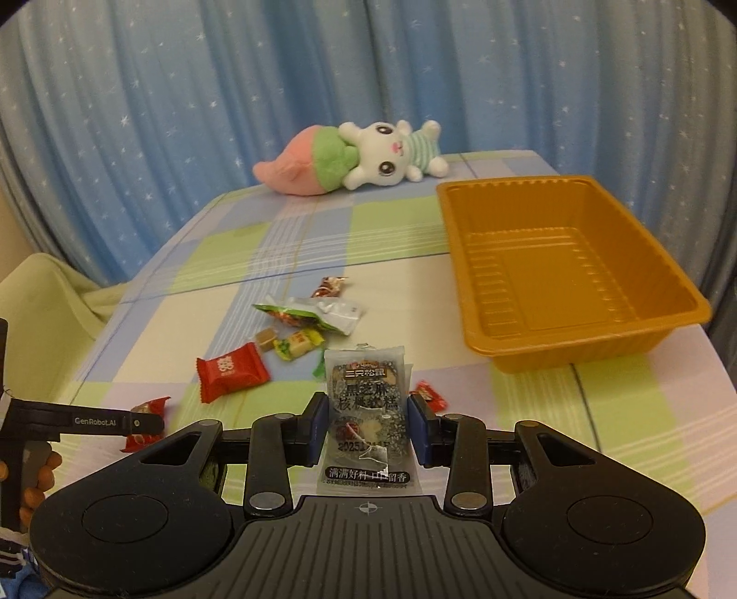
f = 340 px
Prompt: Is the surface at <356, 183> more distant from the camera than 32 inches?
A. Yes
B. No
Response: B

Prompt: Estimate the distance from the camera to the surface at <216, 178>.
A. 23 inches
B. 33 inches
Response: B

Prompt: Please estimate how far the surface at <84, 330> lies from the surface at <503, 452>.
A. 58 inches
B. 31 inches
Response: A

